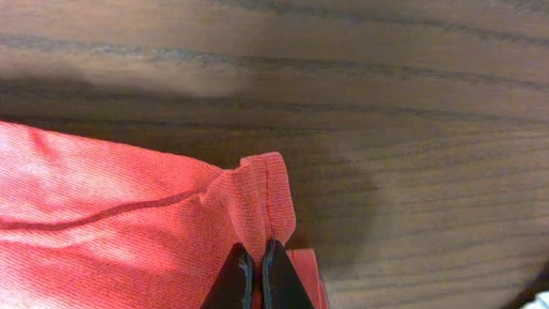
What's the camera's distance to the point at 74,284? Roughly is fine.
Roughly 0.12 m
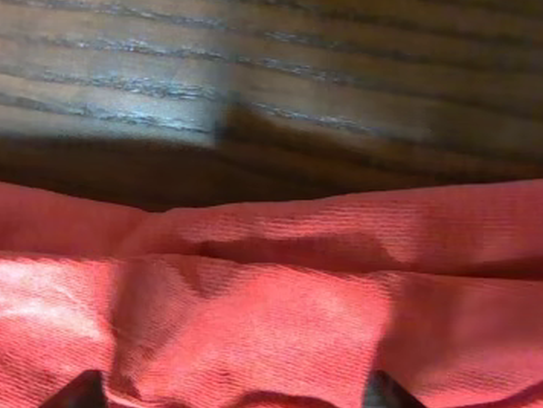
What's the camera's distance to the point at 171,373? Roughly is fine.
Roughly 0.10 m
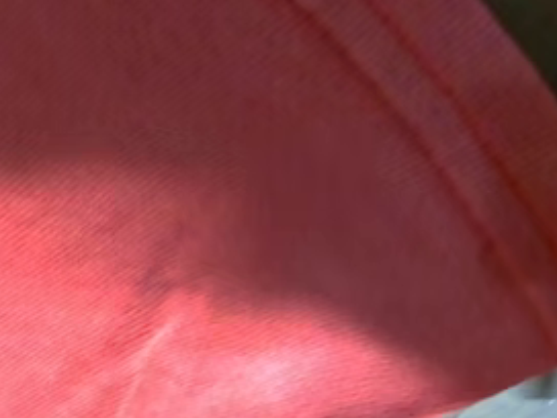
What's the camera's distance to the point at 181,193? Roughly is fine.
Roughly 0.09 m
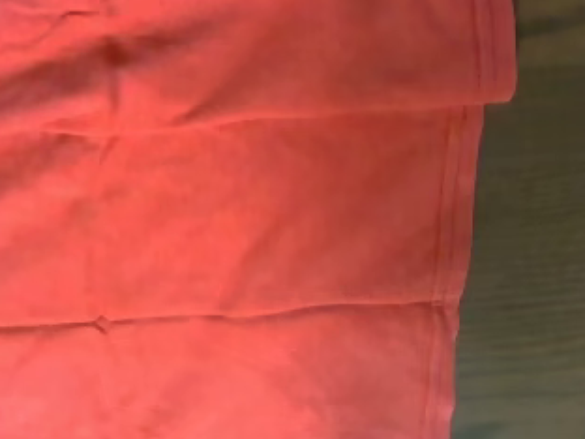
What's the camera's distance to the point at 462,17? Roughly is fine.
Roughly 0.24 m
